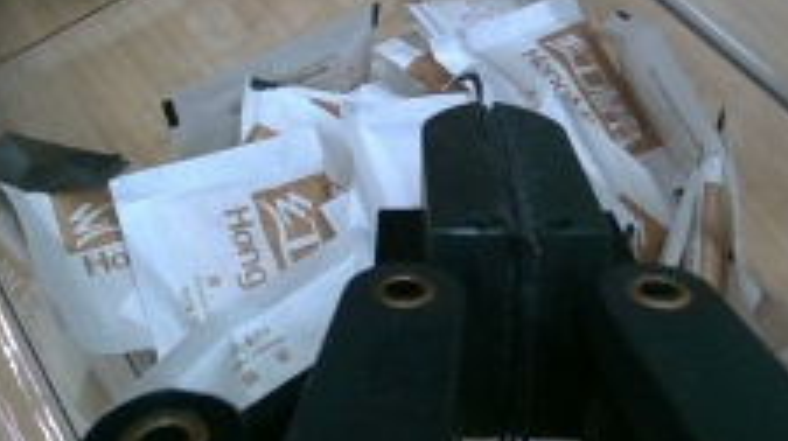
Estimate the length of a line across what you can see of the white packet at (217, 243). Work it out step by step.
Physical span ≈ 4.3 cm
Opposite edges: (135, 266), (325, 215)
Span in the image = √((325 − 135)² + (266 − 215)²) = 197 px
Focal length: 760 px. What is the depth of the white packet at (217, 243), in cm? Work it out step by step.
Depth = focal length × physical span / span in the image = 760 × 4.3 / 197 = 16.6 cm
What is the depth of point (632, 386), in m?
0.064
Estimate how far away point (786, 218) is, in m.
0.242
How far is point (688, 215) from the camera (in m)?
0.171
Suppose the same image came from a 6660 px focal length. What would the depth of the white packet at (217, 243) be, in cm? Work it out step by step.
Depth = focal length × physical span / span in the image = 6660 × 4.3 / 197 = 145.4 cm
